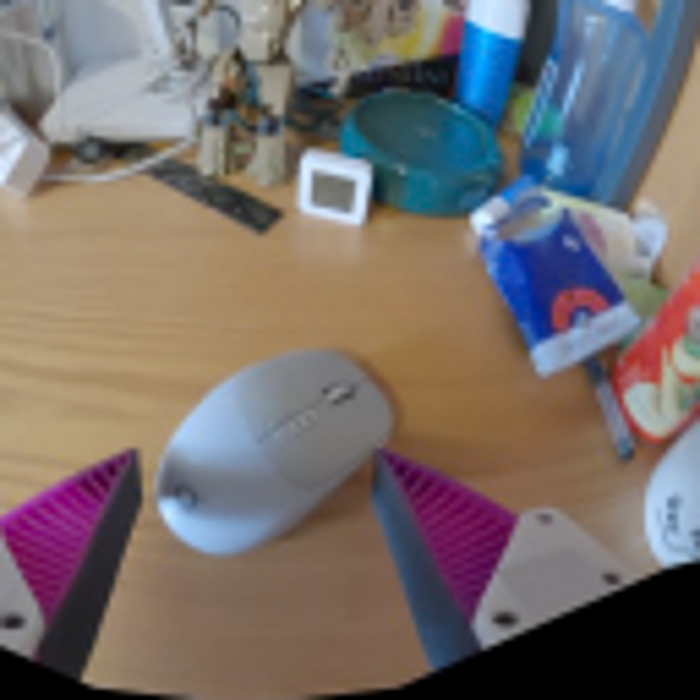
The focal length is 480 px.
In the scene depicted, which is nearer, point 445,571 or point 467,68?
point 445,571

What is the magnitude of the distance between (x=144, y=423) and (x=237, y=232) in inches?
5.39

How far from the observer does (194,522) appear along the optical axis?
17.4 cm

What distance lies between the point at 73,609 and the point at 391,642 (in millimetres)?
145

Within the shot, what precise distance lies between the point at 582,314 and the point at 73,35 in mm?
490

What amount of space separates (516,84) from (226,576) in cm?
43.3

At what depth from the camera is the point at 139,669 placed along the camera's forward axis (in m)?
0.153

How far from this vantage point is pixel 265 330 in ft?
0.829

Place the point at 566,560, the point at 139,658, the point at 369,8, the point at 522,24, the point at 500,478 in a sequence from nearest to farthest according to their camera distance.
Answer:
the point at 566,560, the point at 139,658, the point at 500,478, the point at 522,24, the point at 369,8

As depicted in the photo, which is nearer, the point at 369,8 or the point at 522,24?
the point at 522,24

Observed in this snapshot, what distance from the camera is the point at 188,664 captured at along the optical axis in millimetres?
159

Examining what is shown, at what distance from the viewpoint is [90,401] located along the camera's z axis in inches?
8.44

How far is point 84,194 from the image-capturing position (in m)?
0.292

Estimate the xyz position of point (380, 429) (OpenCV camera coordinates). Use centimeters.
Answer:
(1.4, 3.5, 20.9)

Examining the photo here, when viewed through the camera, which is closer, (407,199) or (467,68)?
(407,199)

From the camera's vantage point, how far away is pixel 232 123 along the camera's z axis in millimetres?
294

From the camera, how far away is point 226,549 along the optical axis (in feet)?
0.597

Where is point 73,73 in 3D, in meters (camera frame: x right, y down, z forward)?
(-0.256, -0.260, 0.343)

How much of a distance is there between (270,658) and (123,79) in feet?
1.461

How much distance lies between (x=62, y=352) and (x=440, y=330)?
8.21 inches

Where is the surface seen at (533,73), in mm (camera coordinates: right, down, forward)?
(190, -247, 376)

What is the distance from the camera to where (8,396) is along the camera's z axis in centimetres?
20.6

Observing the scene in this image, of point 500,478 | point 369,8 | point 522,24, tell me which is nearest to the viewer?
point 500,478
